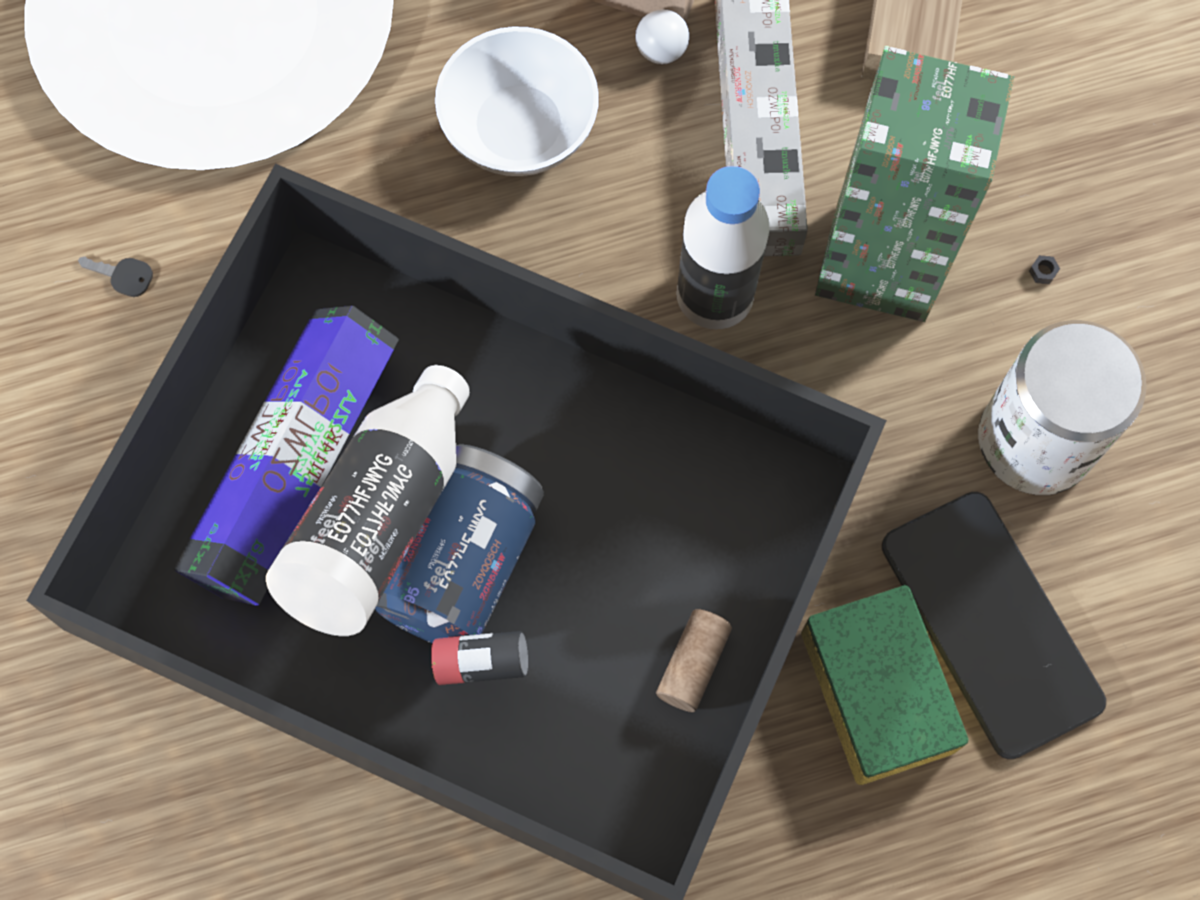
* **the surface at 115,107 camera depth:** 116.4 cm
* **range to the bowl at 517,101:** 117.6 cm
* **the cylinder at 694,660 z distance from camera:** 103.3 cm
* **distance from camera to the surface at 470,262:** 107.0 cm
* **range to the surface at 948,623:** 106.2 cm
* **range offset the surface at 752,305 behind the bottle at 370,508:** 18.3 cm
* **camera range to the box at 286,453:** 104.0 cm
